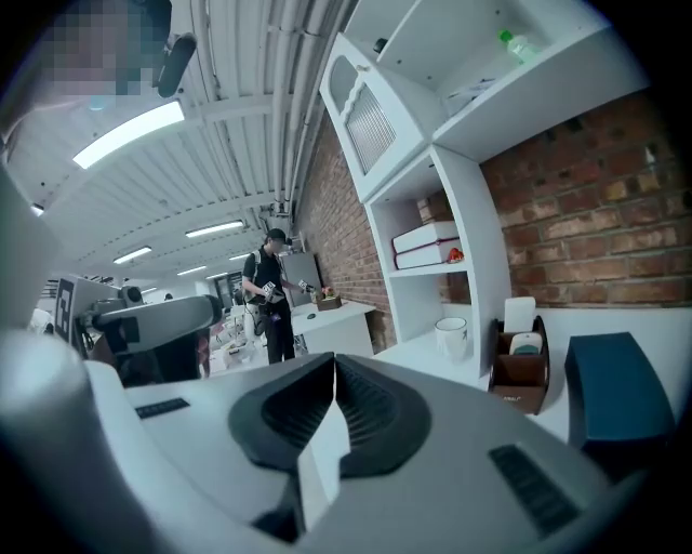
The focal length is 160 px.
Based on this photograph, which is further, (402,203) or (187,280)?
(187,280)

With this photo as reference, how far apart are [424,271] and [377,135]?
380 mm

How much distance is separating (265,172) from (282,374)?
295.7 cm

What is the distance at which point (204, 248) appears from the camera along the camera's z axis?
3202 millimetres

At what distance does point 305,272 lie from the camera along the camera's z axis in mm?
2509

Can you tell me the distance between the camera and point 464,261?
276 mm

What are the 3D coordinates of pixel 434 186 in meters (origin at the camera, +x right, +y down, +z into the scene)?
(0.301, -0.275, 0.425)

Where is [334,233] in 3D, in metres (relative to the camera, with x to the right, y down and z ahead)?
(-0.022, -0.449, 1.689)

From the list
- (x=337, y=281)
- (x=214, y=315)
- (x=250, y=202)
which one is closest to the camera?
(x=214, y=315)

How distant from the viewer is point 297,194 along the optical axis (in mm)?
2813

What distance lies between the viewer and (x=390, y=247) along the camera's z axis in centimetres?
51.0

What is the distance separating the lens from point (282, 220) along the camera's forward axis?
3590mm

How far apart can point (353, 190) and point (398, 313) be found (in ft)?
3.202

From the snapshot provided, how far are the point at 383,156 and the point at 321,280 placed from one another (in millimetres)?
2363

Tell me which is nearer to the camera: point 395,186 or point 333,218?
point 395,186

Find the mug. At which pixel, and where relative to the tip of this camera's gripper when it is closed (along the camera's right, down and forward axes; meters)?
(452, 337), offset (0.272, 0.087, 0.210)

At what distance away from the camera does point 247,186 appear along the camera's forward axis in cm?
242.7

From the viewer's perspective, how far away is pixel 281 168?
1.864 metres
